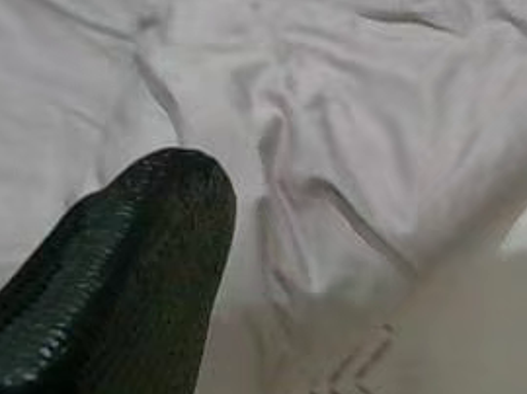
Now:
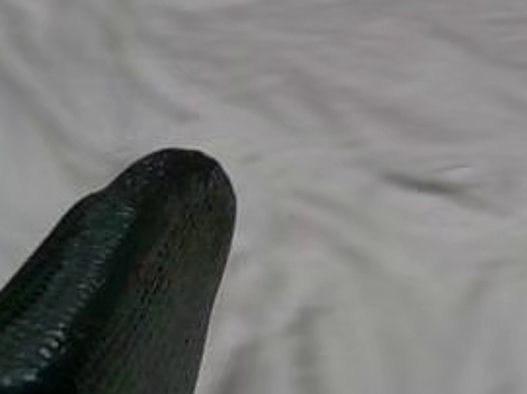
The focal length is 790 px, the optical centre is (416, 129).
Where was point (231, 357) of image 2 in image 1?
[267, 127]
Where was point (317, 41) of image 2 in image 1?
out of view
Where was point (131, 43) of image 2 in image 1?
out of view
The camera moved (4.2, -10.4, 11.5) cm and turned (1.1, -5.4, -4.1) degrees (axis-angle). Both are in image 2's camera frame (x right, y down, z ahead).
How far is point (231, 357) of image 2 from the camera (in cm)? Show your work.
Match in image 1: (267, 127)
Lens distortion: small
With the camera's turn undone = (267, 127) rotated by (-1.1, 5.4, 4.1) degrees = (343, 134)
Disparity in y = 134 - 357 = -223 px
Pixels from centre = 134 - 129 = 5 px
Depth = (focal length × move down - pixels from centre × move ahead) / disparity = (790 × (-10.4) - 5 × 11.5) / (-223) = (-8216 - 57.5) / (-223) = -8273.5 / (-223) = 37.1 cm
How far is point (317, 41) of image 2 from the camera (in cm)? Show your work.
Match in image 1: out of view, so can't triangulate
Estimated depth ≈ 67.9 cm
